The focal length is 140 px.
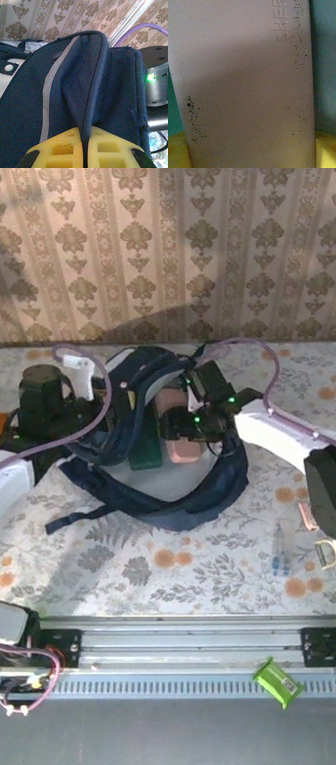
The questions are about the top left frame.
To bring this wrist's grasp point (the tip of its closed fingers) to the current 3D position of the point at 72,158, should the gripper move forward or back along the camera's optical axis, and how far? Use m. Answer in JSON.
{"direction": "back", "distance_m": 0.036}

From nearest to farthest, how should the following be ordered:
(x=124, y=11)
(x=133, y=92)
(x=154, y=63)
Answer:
(x=133, y=92), (x=154, y=63), (x=124, y=11)

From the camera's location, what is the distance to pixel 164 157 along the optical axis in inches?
18.45

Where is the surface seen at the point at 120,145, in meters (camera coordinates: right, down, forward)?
(0.018, 0.030, 0.067)

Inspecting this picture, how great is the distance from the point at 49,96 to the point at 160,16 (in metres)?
0.75

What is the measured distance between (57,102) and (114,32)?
0.79 meters

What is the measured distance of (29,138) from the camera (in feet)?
0.40

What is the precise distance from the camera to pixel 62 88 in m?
0.12

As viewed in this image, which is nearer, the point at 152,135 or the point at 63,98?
the point at 63,98

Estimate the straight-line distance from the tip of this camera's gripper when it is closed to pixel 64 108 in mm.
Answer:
32

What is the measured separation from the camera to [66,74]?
0.409 feet

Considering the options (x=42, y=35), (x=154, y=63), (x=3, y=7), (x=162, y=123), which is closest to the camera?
(x=154, y=63)

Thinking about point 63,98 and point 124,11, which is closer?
point 63,98

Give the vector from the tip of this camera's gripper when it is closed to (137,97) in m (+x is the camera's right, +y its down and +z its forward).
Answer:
(0.036, -0.025, 0.001)

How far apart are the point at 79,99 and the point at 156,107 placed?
12.8 cm

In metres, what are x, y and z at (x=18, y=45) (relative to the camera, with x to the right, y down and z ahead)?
(-0.215, -0.126, 0.443)

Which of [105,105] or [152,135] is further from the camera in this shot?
[152,135]

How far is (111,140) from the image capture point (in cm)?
7.2

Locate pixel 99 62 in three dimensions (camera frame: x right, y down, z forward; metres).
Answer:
(0.011, -0.016, 0.100)

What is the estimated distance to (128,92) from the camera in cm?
10.0

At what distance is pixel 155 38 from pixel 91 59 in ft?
2.32

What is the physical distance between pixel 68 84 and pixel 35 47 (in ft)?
1.37

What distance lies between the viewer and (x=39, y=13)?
1.455ft

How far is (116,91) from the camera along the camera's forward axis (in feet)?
0.35

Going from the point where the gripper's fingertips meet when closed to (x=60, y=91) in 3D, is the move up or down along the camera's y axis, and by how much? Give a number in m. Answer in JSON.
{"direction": "up", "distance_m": 0.028}

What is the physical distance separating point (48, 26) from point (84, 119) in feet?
1.67

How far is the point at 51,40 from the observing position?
1.892 ft
